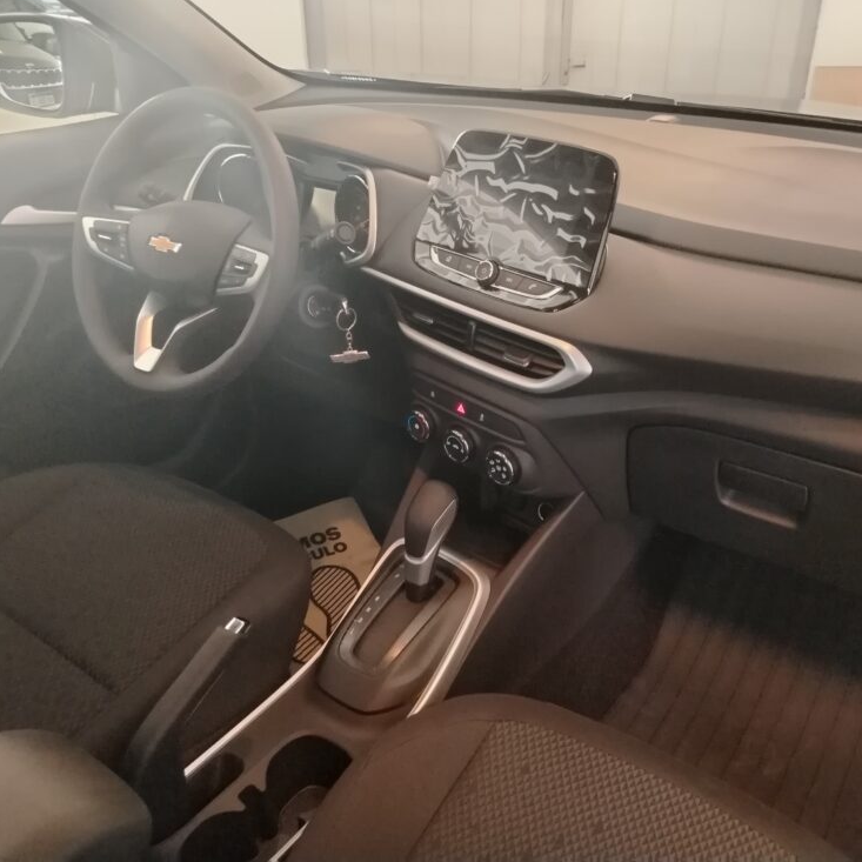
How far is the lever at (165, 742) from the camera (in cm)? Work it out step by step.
Opposite edges: (231, 618), (156, 841)
Physical size ~ 21.6 cm
Apparent size = sqrt((231 - 156)**2 + (841 - 618)**2) = 235 px
Focal length ~ 830 px
Distance = focal length * physical size / apparent size = 830 * 21.6 / 235 = 76.3 cm
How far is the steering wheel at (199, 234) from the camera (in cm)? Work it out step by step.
Opposite edges: (185, 87), (185, 394)
Physical size ~ 37.9 cm
Apparent size = 394 - 87 = 307 px
Distance = focal length * physical size / apparent size = 830 * 37.9 / 307 = 102.5 cm
